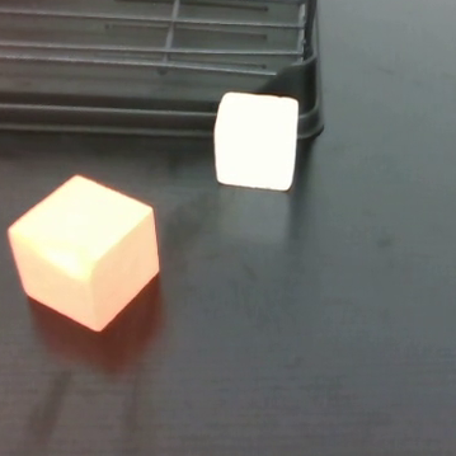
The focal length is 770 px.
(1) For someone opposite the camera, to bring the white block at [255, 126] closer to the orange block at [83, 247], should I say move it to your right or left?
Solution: Right.
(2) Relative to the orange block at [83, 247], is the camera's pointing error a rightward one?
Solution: Yes.
